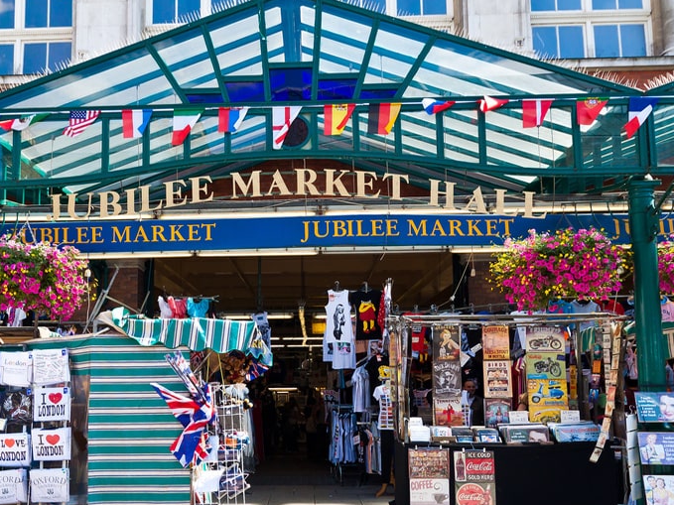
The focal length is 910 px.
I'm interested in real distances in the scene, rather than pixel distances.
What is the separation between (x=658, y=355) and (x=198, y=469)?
4.96m

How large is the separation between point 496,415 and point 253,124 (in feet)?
17.5

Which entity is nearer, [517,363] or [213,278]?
[517,363]

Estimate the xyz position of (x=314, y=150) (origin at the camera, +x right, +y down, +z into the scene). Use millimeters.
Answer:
(-248, -1107, 9802)

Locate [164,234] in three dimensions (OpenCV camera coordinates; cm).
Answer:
(-232, -24, 1209)

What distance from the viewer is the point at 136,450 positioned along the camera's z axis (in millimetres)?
9068

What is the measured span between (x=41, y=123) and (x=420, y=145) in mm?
5346

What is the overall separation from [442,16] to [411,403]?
732cm

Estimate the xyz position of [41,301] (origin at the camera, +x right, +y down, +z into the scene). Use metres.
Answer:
(-3.16, 0.52, 9.52)

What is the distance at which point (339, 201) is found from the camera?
12674 millimetres

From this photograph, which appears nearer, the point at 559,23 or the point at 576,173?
the point at 576,173

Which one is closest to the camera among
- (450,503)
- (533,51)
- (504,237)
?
(450,503)

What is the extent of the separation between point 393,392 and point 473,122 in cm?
366

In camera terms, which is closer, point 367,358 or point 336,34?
point 336,34

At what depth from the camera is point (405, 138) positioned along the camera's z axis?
13120mm

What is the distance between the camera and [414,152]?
40.9 ft

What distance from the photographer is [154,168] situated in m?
9.91

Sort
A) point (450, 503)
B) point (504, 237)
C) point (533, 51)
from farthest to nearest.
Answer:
point (533, 51) > point (504, 237) > point (450, 503)

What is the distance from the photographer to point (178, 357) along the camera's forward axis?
9064mm

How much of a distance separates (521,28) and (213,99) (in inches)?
297

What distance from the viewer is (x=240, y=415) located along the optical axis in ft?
36.2

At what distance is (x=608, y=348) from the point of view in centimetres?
987

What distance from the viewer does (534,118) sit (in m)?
9.93
